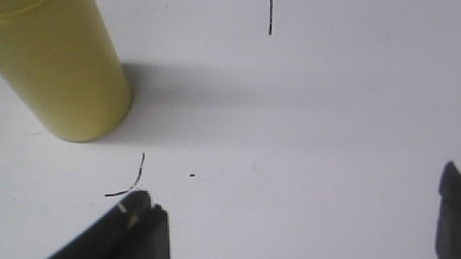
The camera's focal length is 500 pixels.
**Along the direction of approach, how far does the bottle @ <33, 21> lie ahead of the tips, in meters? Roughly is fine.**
0.12m

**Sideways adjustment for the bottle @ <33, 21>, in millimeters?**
118mm to the left

